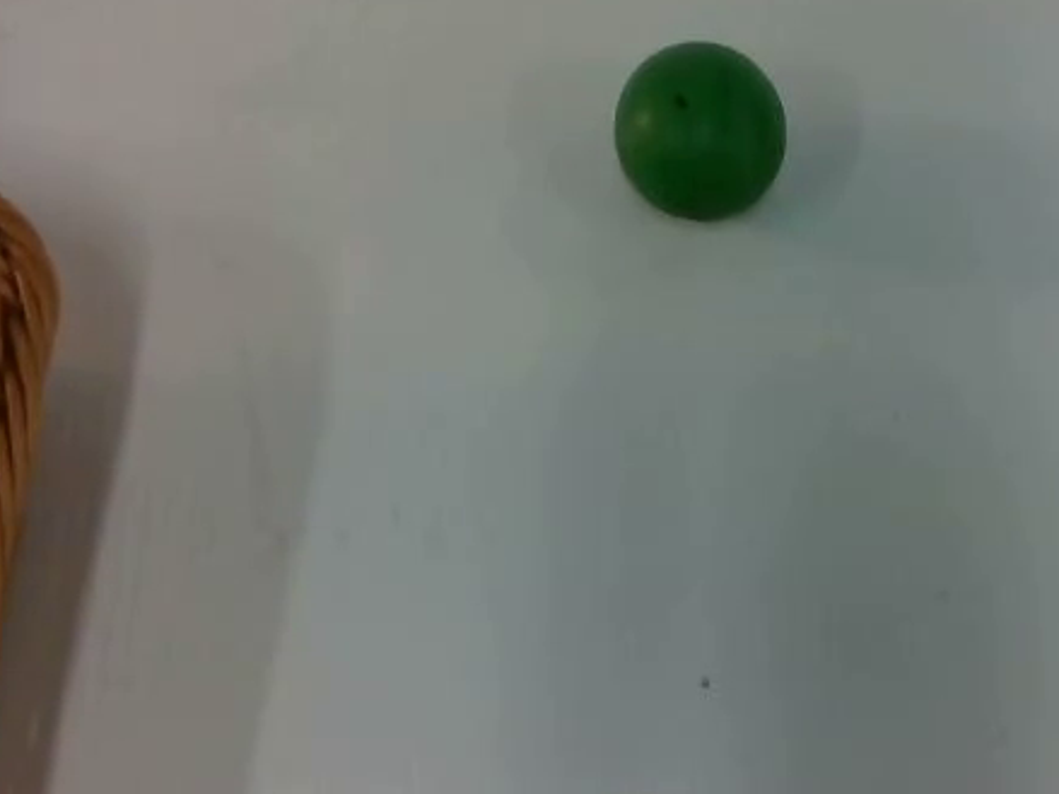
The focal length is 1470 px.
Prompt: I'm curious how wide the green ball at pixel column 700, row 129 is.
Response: 4.3 centimetres

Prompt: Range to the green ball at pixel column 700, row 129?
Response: 36.3 centimetres

